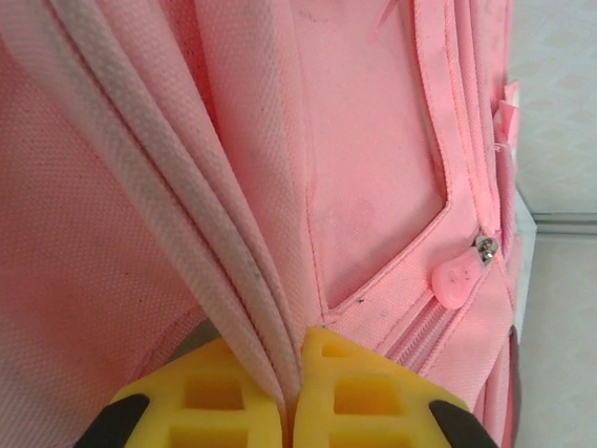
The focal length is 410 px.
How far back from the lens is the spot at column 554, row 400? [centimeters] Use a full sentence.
From the viewpoint of this photo, the spot at column 554, row 400 is 61.5 centimeters away.
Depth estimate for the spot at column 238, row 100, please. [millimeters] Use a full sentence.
From the viewpoint of this photo, the spot at column 238, row 100 is 80 millimeters away.
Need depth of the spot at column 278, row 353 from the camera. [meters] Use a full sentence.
The z-distance from the camera to the spot at column 278, row 353 is 0.069 meters.
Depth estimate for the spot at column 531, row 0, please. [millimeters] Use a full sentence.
The spot at column 531, row 0 appears at a camera distance of 346 millimeters.
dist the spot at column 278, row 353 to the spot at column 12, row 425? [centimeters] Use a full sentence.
The direct distance between the spot at column 278, row 353 and the spot at column 12, row 425 works out to 5.9 centimeters.
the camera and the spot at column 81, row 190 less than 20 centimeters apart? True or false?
true
